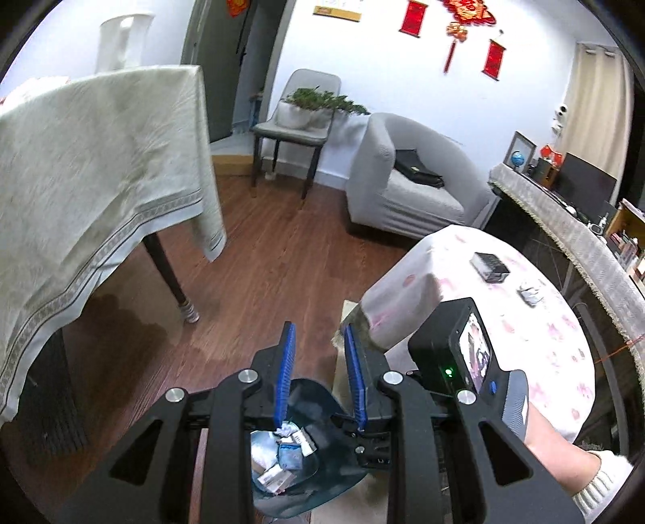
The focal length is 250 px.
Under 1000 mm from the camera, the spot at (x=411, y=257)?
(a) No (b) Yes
b
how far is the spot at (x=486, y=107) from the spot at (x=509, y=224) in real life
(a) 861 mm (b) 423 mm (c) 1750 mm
a
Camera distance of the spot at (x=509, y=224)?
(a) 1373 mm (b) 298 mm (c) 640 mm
a
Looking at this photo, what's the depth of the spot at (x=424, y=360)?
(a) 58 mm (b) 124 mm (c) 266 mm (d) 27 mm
b
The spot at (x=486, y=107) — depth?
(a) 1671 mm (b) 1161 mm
b
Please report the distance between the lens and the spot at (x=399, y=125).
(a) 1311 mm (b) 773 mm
a
